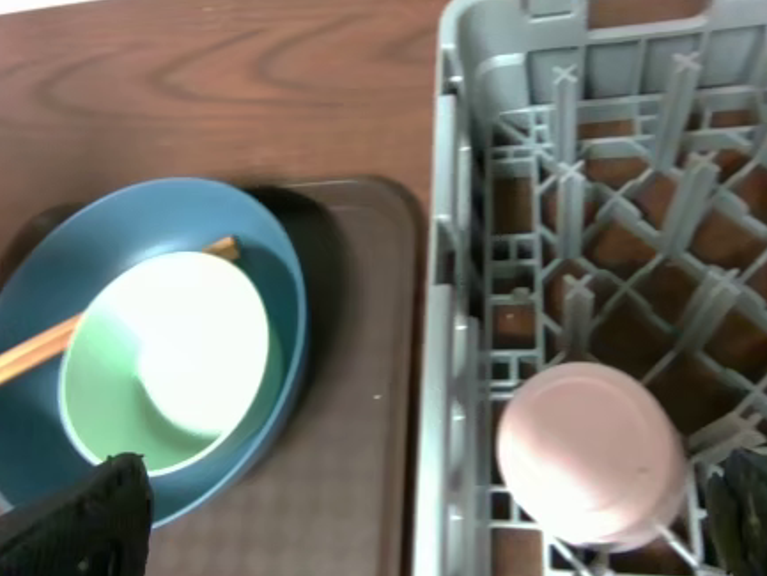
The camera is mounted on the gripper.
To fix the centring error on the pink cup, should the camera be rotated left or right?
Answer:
right
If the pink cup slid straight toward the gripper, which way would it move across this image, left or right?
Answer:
left
